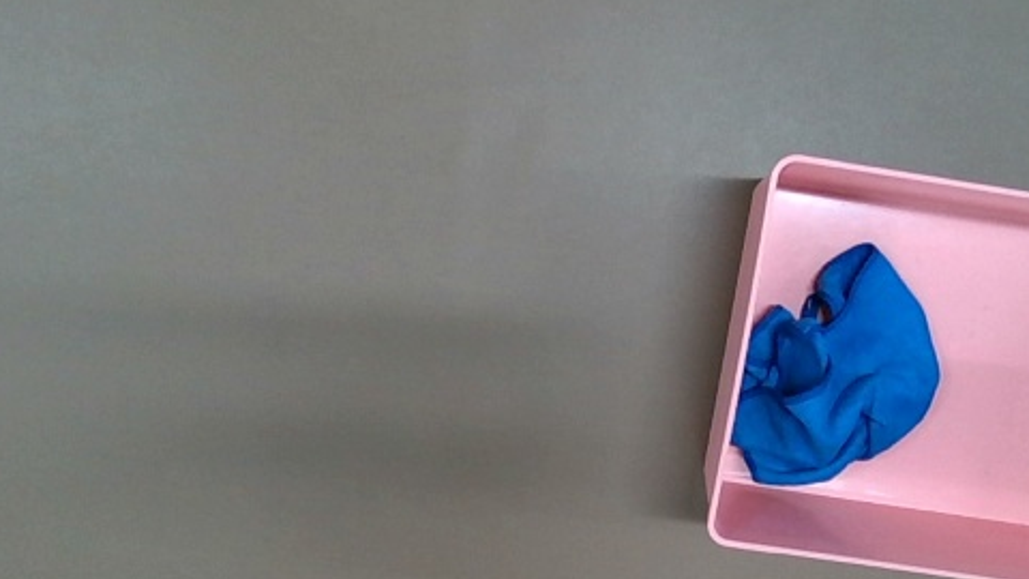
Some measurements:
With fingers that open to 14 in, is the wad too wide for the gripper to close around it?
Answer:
No.
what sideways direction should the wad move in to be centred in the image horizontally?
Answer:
left
